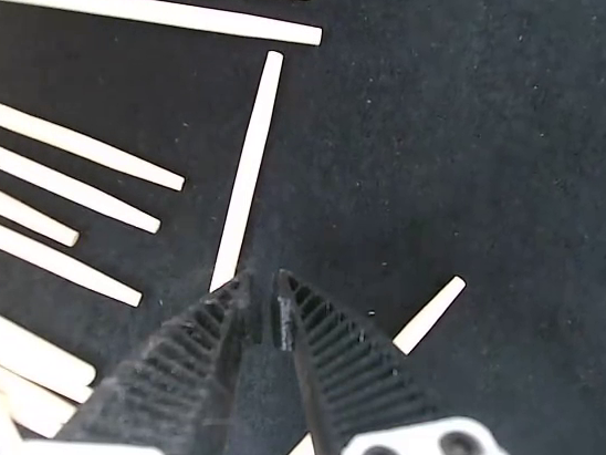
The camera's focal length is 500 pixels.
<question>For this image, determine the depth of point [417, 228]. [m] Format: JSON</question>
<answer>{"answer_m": 0.161}</answer>
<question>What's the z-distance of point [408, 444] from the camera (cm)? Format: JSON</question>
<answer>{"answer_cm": 7.7}</answer>
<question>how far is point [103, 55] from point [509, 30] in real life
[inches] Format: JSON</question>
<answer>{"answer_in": 5.0}</answer>
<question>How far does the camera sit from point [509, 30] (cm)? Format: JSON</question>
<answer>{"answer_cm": 16.1}</answer>
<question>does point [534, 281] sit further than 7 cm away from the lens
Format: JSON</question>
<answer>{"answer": true}</answer>
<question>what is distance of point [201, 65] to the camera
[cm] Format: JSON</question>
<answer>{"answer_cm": 15.4}</answer>
